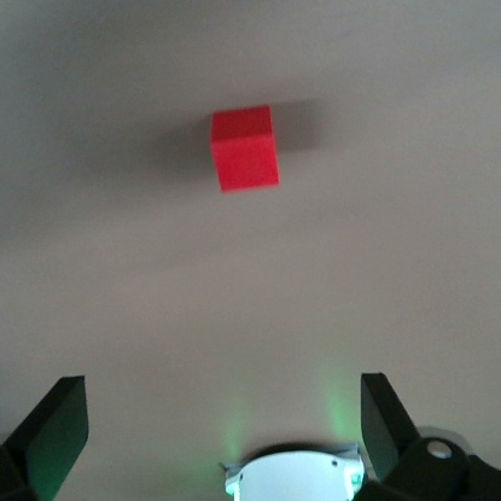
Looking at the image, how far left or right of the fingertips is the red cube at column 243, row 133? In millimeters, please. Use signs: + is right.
5

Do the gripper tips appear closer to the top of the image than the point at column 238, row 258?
Nope

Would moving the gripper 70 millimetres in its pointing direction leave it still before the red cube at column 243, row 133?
Yep

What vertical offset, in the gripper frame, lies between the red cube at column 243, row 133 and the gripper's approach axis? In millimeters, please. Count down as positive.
-93

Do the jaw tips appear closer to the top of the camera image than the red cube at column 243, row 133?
Nope

